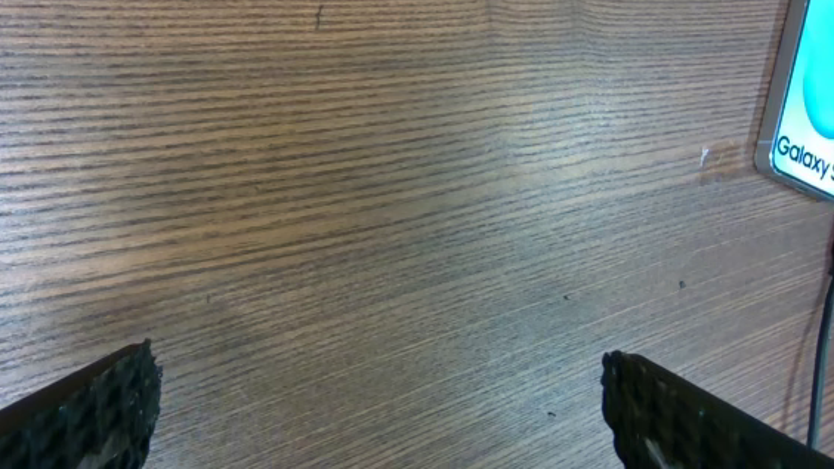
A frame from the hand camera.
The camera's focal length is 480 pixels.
What's the fingertip-to-target distance if the target is the phone?
240 millimetres
